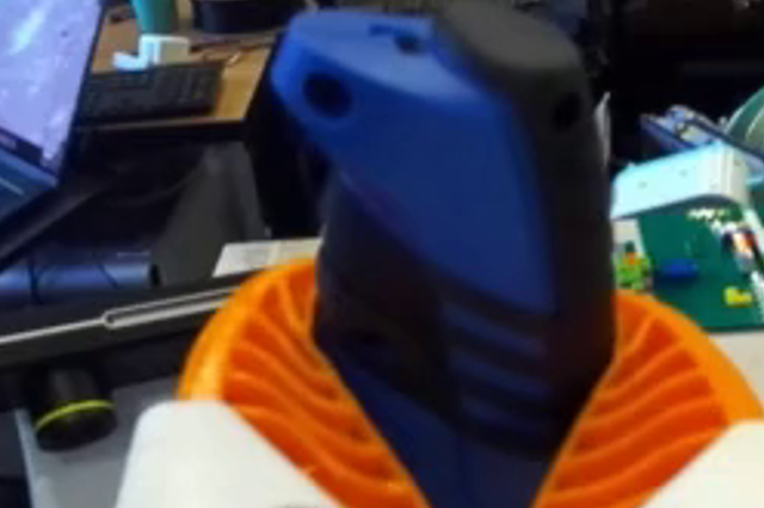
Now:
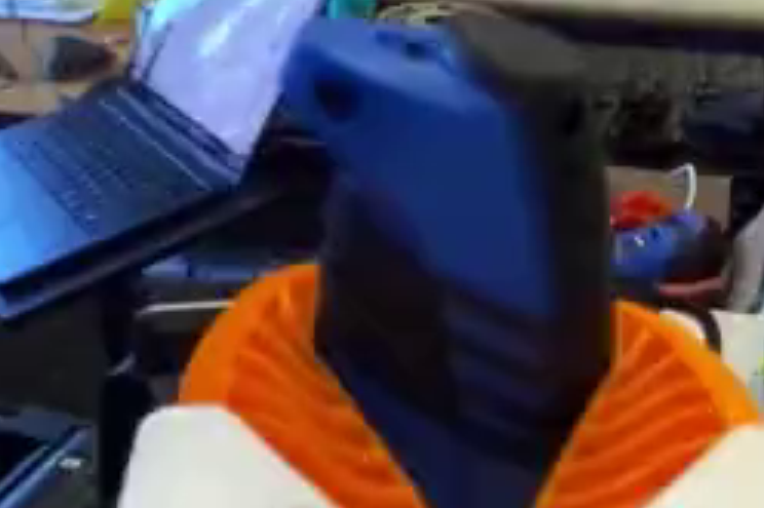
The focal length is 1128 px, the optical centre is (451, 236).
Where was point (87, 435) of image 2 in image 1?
out of view
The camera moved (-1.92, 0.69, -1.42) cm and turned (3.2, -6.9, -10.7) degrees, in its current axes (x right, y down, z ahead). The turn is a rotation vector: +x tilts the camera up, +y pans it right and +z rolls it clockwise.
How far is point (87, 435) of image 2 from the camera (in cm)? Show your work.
Same point in image 1: out of view, so can't triangulate
Depth by eye ≈ 42.0 cm
